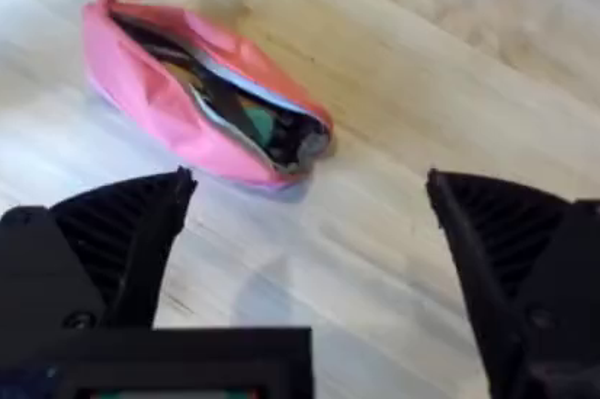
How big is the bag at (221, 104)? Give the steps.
Actual size ~ 22.1 cm
Edge pixels: (90, 3), (309, 171)
Size in pixels = sqrt((309 - 90)**2 + (171 - 3)**2) = 276 px
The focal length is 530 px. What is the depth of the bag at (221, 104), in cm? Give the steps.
Distance from the camera = focal length * actual size / size in pixels = 530 * 22.1 / 276 = 42.4 cm
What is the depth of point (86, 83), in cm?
48.8
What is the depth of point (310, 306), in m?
0.441
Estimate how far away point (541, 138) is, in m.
0.485
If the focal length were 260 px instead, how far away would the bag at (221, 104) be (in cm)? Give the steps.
Distance from the camera = focal length * actual size / size in pixels = 260 * 22.1 / 276 = 20.8 cm
